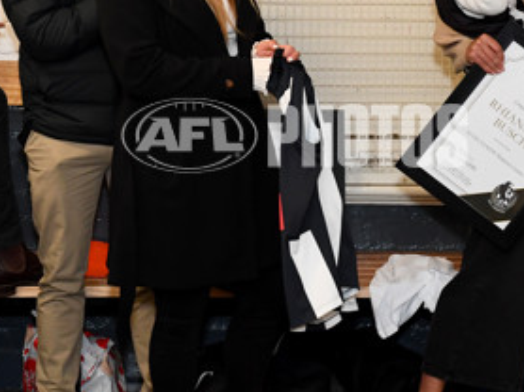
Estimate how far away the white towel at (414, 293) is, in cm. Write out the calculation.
Edges: (372, 277), (453, 277)
Real span ≈ 24.1 cm
Span in pixels = 453 - 372 = 81 px
Focal length ≈ 1140 px
Distance from the camera = focal length · real span / span in pixels = 1140 · 24.1 / 81 = 339.2 cm
